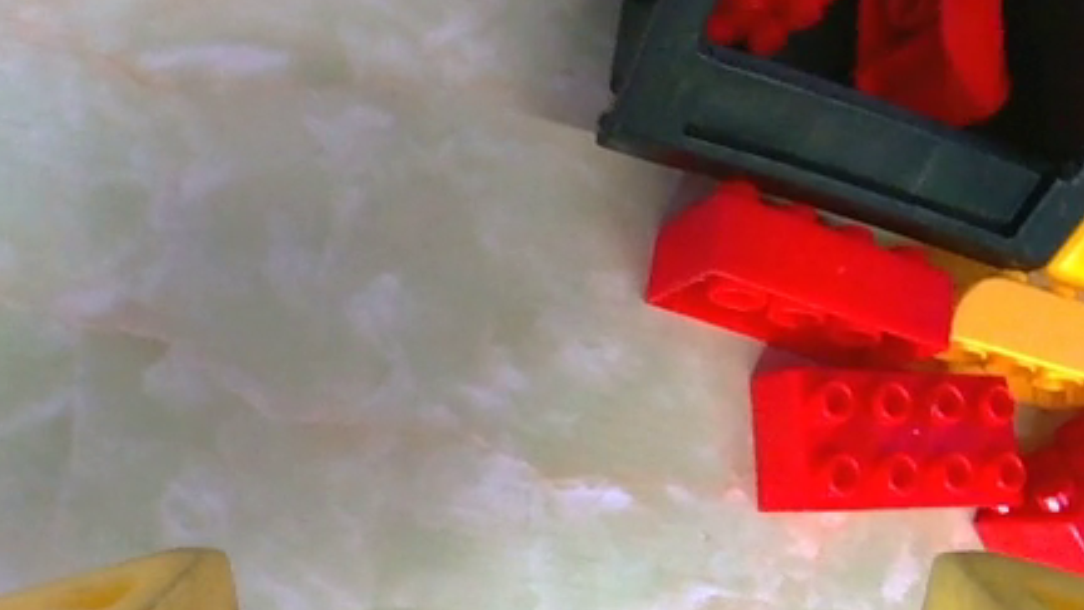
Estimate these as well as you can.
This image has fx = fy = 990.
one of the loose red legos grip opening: 3 centimetres
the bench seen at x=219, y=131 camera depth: 21 centimetres
